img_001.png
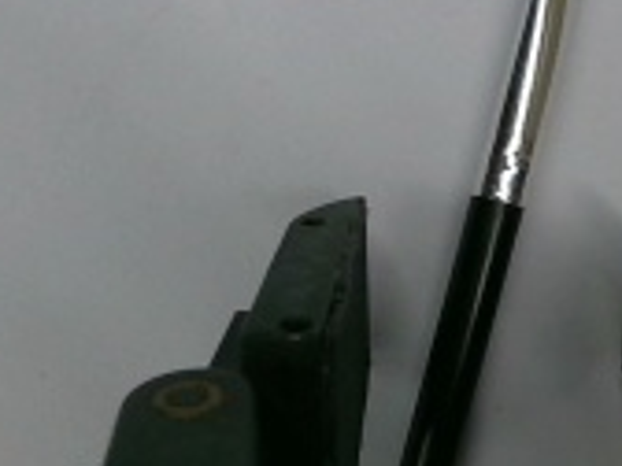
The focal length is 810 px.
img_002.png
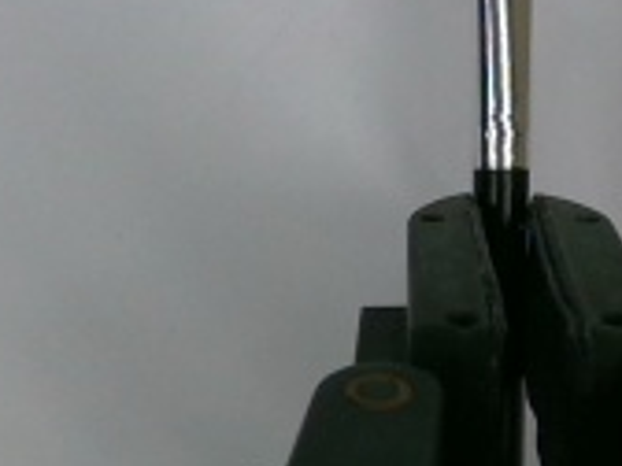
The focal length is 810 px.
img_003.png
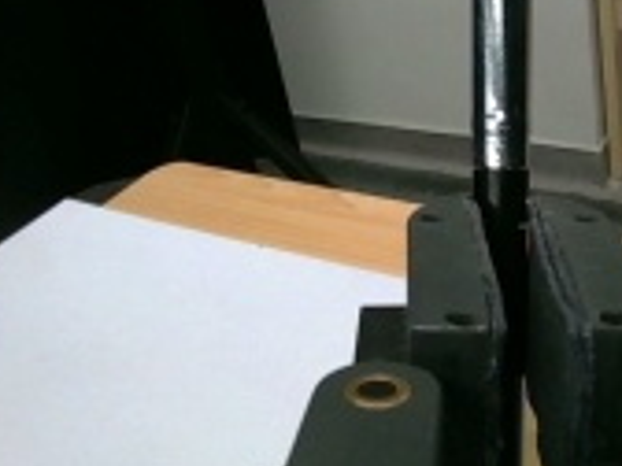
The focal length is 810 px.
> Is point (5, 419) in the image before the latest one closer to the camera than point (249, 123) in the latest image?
Yes.
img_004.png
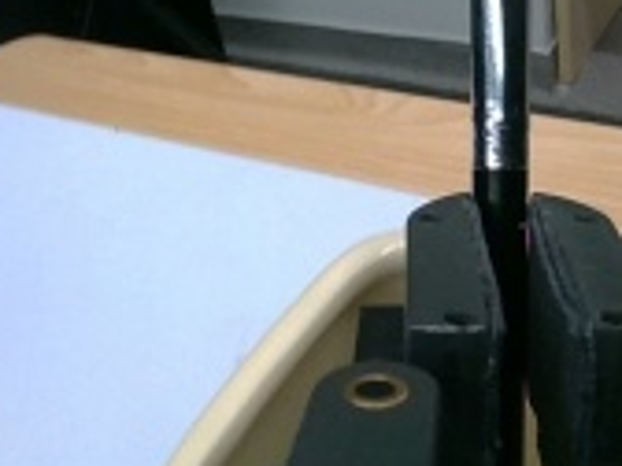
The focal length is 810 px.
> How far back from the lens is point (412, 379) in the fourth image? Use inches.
Around 2.8 in.
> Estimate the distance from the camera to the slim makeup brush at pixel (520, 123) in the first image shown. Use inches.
Around 4.3 in.
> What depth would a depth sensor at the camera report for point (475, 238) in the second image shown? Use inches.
Around 3.5 in.
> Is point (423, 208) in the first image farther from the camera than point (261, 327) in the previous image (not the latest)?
No.
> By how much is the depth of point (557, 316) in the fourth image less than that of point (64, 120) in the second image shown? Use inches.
2.6 in.
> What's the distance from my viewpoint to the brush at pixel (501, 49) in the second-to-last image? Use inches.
Around 3.5 in.
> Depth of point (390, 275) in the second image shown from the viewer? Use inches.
Around 5.3 in.
